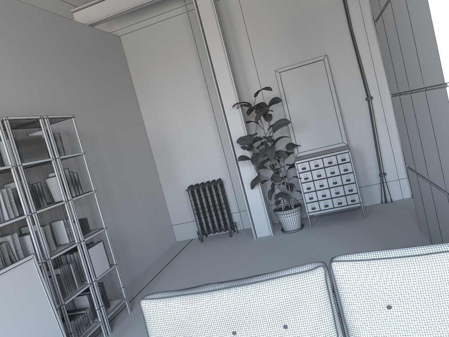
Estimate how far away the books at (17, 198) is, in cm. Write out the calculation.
Edge pixels: (10, 182), (21, 213)
True span ≈ 29.8 cm
Span in pixels = sqrt((21 - 10)^2 + (213 - 182)^2) = 33 px
Focal length ≈ 390 px
Depth = focal length * true span / span in pixels = 390 * 29.8 / 33 = 352.2 cm
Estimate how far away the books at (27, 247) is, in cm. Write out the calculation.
Edge pixels: (24, 234), (30, 255)
True span ≈ 18.9 cm
Span in pixels = sqrt((30 - 24)^2 + (255 - 234)^2) = 22 px
Depth = focal length * true span / span in pixels = 390 * 18.9 / 22 = 335.0 cm
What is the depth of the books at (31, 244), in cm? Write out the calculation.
Edge pixels: (35, 230), (43, 258)
True span ≈ 26.7 cm
Span in pixels = sqrt((43 - 35)^2 + (258 - 230)^2) = 29 px
Depth = focal length * true span / span in pixels = 390 * 26.7 / 29 = 359.1 cm
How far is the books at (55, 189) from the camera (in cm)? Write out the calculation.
Edge pixels: (49, 173), (58, 201)
True span ≈ 29.4 cm
Span in pixels = sqrt((58 - 49)^2 + (201 - 173)^2) = 29 px
Depth = focal length * true span / span in pixels = 390 * 29.4 / 29 = 395.4 cm
